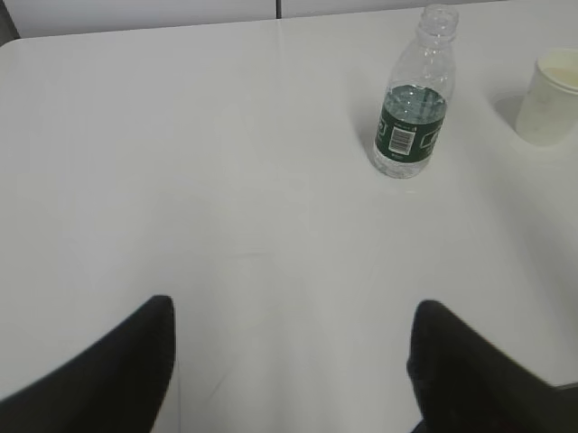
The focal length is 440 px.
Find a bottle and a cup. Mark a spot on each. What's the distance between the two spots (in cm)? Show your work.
Bottle: pixel (413, 103), depth ≈ 39.3 cm
Cup: pixel (550, 95), depth ≈ 44.9 cm
Difference across the image ≈ 15.3 cm
Depth difference = 44.9 - 39.3 = 5.6 cm
Straight-line distance = √(difference across the image² + depth difference²) = √(15.3² + 5.6²) = 16.3 cm
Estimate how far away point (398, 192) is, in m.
0.451
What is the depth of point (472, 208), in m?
0.435
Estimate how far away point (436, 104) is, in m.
0.389
